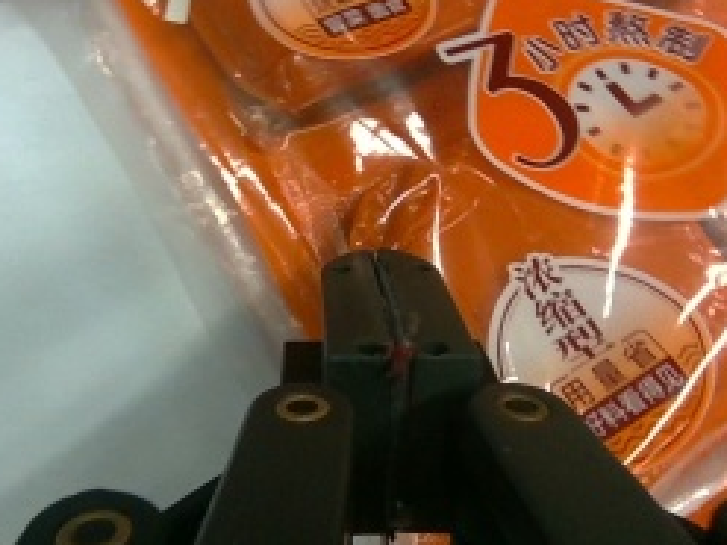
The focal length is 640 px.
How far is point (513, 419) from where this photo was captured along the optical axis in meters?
0.071

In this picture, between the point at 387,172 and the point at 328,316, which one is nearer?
the point at 328,316

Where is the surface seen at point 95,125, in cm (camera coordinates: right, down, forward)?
(-5.3, -2.9, 12.3)

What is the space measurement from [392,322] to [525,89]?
0.055 metres

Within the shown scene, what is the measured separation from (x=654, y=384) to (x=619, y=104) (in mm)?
50

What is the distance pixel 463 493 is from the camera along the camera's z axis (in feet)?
0.248

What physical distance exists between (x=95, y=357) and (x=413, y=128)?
6.7cm

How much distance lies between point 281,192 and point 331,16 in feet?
0.101

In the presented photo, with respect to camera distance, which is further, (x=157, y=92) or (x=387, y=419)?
(x=157, y=92)

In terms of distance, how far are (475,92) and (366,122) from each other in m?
0.020

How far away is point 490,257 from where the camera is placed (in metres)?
0.103

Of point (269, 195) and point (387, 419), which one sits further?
point (269, 195)

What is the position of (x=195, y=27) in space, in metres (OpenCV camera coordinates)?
(-0.028, -0.041, 0.105)

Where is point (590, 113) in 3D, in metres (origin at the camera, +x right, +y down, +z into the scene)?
(0.039, -0.028, 0.115)

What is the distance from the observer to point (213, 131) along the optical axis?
0.102 metres

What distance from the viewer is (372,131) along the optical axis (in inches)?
4.12

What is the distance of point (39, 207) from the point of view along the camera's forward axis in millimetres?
114

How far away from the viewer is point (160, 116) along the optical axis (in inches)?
4.67

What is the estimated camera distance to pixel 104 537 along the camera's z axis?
0.190 feet

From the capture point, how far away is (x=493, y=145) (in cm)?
10.9

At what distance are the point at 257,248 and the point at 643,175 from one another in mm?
67
